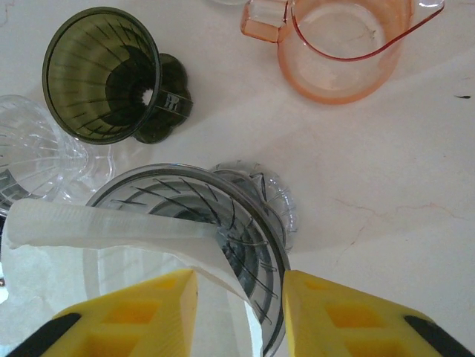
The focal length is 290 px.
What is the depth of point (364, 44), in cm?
26.1
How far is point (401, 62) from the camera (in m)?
0.26
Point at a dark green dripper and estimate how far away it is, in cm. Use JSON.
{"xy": [105, 74], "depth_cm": 27.5}
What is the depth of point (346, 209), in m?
0.27
